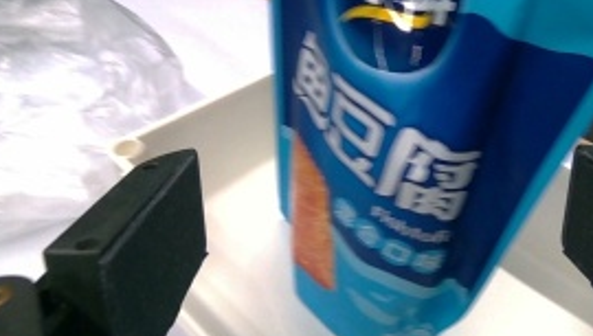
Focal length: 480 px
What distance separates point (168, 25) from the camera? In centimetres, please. 57.8cm
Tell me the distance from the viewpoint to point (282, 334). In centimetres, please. 29.1cm
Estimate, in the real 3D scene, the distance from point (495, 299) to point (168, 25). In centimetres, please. 46.9cm
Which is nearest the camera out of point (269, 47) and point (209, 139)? Point (209, 139)
